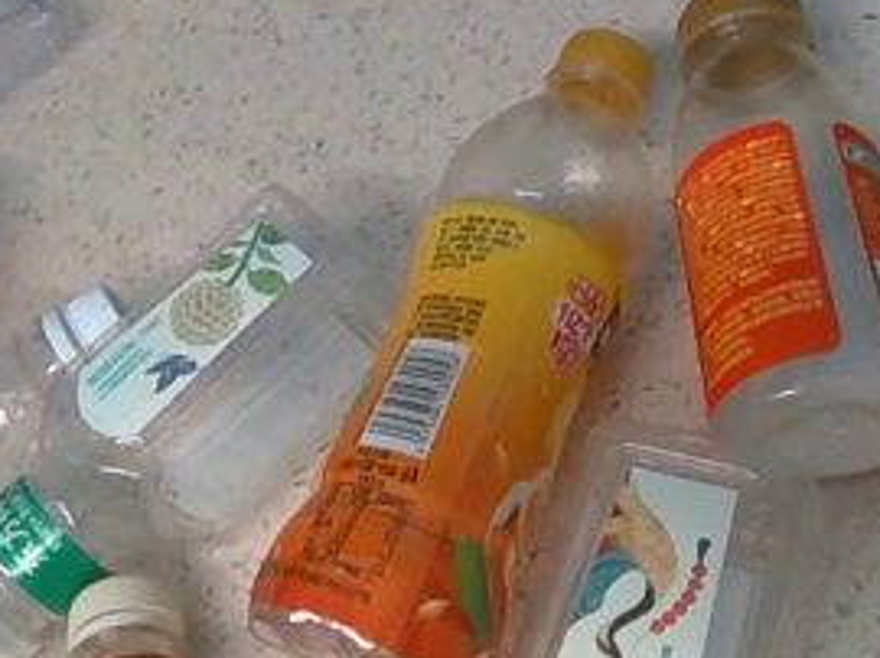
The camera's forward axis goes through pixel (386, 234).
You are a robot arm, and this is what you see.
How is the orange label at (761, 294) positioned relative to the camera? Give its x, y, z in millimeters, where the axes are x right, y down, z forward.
(91, 15, 308)
